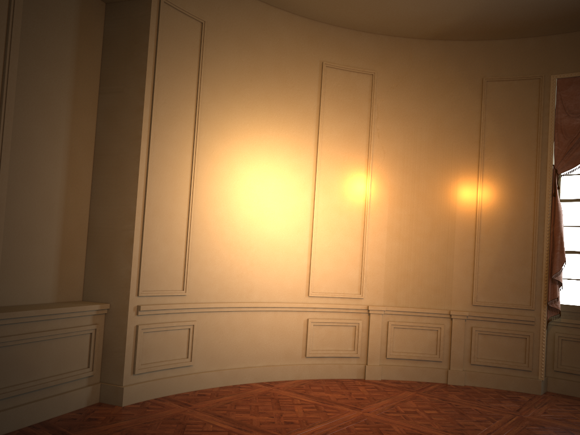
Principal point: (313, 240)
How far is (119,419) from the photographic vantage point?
4.11 meters

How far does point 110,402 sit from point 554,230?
5009mm

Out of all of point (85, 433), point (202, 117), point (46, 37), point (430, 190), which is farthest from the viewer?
point (430, 190)

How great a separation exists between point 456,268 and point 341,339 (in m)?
1.66

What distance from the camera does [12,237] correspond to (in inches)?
157

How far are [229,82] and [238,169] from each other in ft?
3.01

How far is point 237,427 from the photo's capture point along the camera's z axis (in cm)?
407

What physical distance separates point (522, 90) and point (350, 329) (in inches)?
141

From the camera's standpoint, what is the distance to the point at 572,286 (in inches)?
234

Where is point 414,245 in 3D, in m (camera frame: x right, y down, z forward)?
(1.25, 0.06, 6.23)

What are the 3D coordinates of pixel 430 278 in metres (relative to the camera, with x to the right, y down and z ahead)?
(1.44, 0.47, 6.20)

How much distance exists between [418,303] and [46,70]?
4.61m

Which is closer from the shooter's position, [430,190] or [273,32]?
[273,32]

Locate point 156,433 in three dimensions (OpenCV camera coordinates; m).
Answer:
(-1.20, 1.47, 3.83)

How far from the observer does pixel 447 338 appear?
6.15 m

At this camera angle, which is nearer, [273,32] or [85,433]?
[85,433]

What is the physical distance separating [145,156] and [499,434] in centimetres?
398

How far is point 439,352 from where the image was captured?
242 inches

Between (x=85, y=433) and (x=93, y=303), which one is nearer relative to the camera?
(x=85, y=433)

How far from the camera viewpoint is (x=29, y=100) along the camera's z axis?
4066 millimetres

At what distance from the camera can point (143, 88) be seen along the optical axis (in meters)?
4.60

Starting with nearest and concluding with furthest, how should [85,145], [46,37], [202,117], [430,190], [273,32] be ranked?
1. [46,37]
2. [85,145]
3. [202,117]
4. [273,32]
5. [430,190]

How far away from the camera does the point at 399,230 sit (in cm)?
622
